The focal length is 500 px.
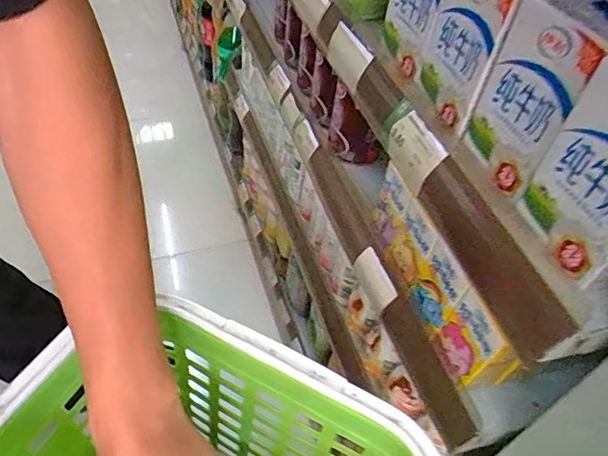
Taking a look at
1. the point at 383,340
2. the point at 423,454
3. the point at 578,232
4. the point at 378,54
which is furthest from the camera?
the point at 383,340

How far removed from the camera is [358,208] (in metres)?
0.54

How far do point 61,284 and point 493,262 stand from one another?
26.2 centimetres

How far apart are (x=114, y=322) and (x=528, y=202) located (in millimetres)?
251

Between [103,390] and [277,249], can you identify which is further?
[277,249]

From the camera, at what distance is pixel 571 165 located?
0.27 m

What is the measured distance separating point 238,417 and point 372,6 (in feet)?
1.24

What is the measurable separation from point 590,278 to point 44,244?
302 millimetres

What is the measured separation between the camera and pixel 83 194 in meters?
0.28

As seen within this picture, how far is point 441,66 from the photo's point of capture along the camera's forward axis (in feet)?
1.20

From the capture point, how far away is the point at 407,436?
32.7 cm

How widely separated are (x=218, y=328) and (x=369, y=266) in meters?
0.20

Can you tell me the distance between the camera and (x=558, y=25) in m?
0.27

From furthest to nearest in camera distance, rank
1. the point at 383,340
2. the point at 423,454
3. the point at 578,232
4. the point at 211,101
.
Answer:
the point at 211,101 → the point at 383,340 → the point at 423,454 → the point at 578,232

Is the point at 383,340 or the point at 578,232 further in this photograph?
the point at 383,340

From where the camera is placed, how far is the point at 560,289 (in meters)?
0.28

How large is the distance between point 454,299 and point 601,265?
0.14 m

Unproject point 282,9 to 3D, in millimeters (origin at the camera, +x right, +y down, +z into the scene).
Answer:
(-32, -308, 739)

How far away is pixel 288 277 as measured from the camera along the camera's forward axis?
1.03m

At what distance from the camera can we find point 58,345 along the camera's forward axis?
32.1 centimetres

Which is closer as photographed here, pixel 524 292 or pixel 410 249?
pixel 524 292

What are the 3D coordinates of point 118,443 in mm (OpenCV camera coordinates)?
(-108, 125, 277)

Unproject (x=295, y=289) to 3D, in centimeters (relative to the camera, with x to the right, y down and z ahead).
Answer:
(-1.9, 12.6, 101.5)
